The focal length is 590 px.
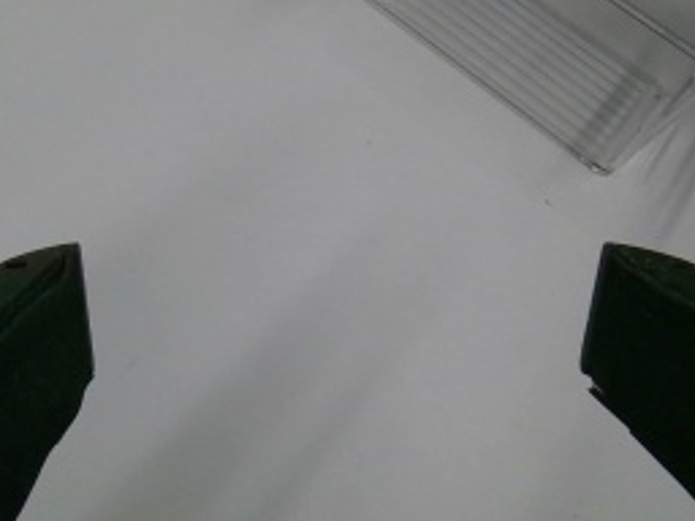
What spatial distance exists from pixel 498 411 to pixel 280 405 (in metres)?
0.084

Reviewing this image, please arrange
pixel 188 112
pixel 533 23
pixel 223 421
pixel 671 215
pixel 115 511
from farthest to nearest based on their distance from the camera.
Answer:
pixel 533 23 → pixel 671 215 → pixel 188 112 → pixel 223 421 → pixel 115 511

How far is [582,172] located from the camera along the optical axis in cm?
30.7

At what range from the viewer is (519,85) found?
322 millimetres

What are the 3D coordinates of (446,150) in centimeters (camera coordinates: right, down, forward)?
(4.6, -5.2, 28.6)

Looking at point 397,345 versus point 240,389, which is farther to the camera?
point 397,345

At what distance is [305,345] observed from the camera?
0.217 metres

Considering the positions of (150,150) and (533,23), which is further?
(533,23)

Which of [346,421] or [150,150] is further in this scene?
[150,150]

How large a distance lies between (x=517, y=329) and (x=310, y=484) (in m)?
0.109

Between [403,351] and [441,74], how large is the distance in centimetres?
15.8

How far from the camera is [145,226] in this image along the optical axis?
221mm

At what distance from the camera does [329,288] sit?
0.232m

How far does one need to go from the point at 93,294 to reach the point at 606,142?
10.36 inches

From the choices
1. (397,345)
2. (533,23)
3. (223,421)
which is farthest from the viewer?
(533,23)

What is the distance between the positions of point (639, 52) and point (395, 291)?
150 millimetres

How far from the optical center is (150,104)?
24.8 centimetres

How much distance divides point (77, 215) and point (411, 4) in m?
0.217

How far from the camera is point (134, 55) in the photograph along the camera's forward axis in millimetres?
259

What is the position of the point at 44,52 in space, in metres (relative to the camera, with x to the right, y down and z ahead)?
(-0.131, -0.090, 0.246)

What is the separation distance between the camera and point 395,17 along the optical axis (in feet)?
1.056

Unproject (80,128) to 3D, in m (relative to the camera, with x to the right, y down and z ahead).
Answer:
(-0.109, -0.053, 0.232)

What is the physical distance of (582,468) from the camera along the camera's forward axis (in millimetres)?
227
